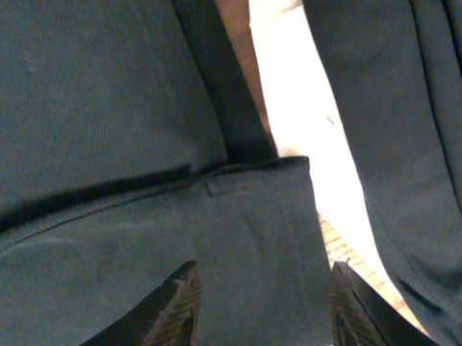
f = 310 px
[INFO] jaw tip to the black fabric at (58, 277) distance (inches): 5.1
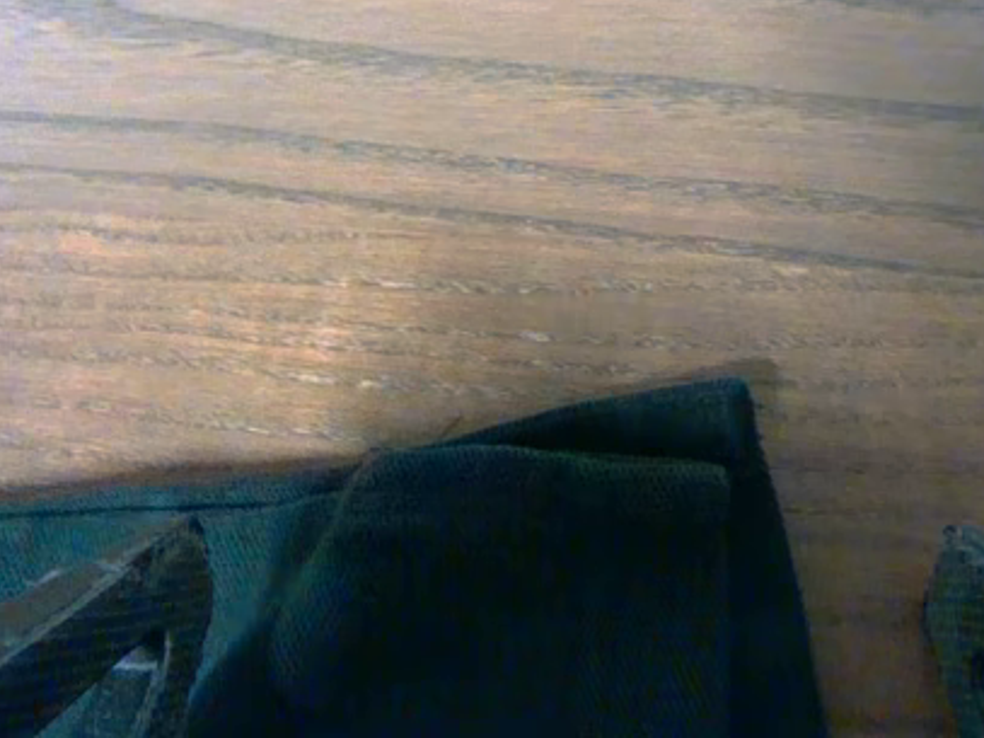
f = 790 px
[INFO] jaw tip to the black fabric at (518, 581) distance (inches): 0.4
